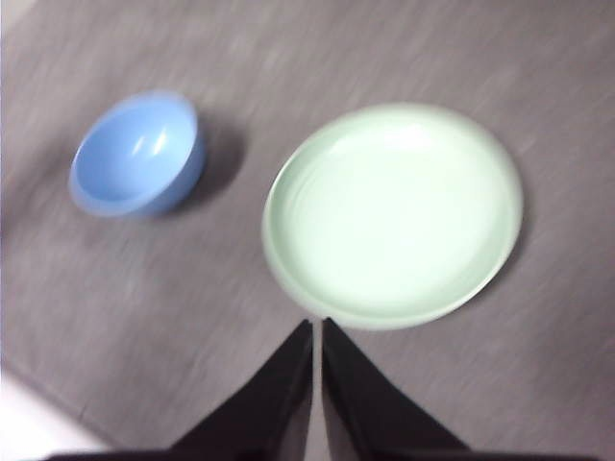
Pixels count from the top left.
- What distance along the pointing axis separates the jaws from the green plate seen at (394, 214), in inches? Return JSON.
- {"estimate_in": 9.6}
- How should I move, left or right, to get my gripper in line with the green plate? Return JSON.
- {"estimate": "right"}
